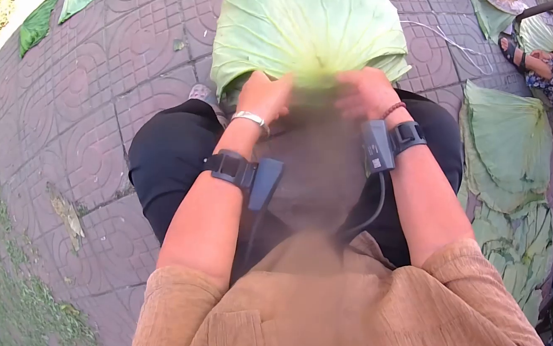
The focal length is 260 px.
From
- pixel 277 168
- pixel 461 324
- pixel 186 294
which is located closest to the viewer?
pixel 461 324

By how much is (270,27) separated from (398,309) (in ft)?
1.590

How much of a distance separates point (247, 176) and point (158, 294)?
0.177 metres

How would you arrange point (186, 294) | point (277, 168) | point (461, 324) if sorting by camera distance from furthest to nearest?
1. point (277, 168)
2. point (186, 294)
3. point (461, 324)

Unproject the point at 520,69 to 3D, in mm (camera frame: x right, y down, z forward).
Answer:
(1134, -516, 729)

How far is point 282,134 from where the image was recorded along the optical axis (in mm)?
742

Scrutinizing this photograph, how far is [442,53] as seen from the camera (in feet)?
2.423

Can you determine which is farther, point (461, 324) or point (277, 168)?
point (277, 168)

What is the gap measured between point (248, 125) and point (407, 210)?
0.774ft

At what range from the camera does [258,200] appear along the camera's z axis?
31.8 centimetres

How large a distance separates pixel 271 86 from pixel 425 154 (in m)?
0.232

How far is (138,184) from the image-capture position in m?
0.315

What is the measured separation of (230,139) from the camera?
322 millimetres

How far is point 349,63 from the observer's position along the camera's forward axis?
0.409m

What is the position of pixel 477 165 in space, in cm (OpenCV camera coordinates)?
(76.1, -3.2, 76.5)

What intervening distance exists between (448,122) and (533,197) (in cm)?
105.5

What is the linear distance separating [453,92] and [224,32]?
2.688ft

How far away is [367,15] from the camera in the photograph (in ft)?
1.426

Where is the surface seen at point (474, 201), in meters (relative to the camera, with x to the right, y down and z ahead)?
(0.789, 0.116, 0.804)

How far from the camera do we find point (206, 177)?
303 millimetres

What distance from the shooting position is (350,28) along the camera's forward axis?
1.393ft

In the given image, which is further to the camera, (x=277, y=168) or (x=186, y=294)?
(x=277, y=168)

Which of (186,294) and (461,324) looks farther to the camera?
(186,294)
